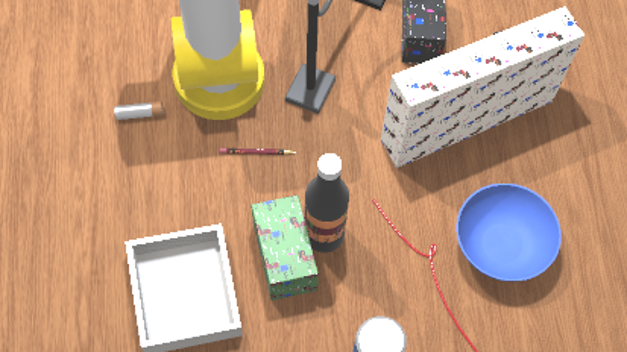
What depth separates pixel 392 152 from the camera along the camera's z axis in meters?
1.454

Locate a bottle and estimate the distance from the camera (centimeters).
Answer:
[327,205], 126.6 centimeters

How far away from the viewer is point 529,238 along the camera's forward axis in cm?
141.3

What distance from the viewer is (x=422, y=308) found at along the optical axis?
1.367 metres

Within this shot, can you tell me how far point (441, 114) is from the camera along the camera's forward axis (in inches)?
53.78

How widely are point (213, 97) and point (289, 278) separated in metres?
0.329

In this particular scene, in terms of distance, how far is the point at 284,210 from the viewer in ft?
4.441

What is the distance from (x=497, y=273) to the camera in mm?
1375

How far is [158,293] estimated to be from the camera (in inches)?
53.83

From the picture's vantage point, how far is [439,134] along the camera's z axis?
4.680 ft

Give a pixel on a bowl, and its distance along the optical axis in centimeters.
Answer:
[509, 232], 141.8 centimeters

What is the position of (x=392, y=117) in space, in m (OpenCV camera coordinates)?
(0.115, -0.085, 1.388)

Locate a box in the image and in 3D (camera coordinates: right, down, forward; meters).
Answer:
[424,18], at (0.175, -0.246, 1.501)

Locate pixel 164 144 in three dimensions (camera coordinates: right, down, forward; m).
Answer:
(-0.226, -0.047, 1.475)
